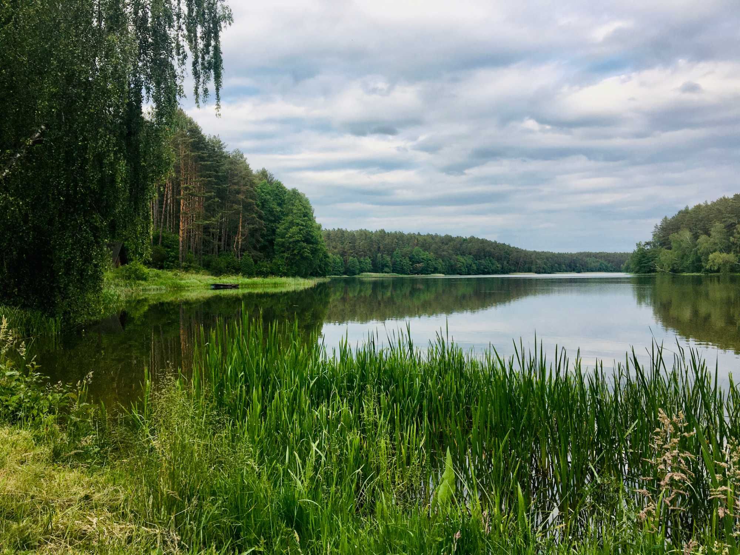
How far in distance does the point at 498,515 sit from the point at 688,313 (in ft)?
86.5

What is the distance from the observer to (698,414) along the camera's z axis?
16.7 ft

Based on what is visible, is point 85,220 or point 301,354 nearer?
point 301,354

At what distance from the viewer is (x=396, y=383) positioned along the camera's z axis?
626 cm

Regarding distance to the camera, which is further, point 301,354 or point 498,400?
point 301,354

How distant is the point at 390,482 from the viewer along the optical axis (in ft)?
12.5

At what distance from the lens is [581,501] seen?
4094 mm

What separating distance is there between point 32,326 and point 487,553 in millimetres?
14342

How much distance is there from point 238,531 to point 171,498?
1.91 feet

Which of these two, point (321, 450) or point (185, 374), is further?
point (185, 374)

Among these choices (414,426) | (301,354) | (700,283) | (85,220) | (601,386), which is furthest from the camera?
(700,283)

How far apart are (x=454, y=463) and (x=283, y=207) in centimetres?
7148

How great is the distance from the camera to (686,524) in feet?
13.6

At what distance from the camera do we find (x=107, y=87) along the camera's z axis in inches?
437

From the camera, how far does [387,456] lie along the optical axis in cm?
444

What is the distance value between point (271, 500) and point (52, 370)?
867 cm

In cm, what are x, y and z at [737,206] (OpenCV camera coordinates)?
(6119, -1186, 7719)

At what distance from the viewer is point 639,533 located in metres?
2.99

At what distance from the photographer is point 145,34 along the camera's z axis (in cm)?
1284

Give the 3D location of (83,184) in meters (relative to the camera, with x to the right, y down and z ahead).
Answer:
(-7.10, -2.30, 11.49)

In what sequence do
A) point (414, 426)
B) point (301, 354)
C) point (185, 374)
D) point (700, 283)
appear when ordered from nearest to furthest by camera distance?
point (414, 426)
point (301, 354)
point (185, 374)
point (700, 283)

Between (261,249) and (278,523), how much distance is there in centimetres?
6766

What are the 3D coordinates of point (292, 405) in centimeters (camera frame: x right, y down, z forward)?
(-89, 149, 538)
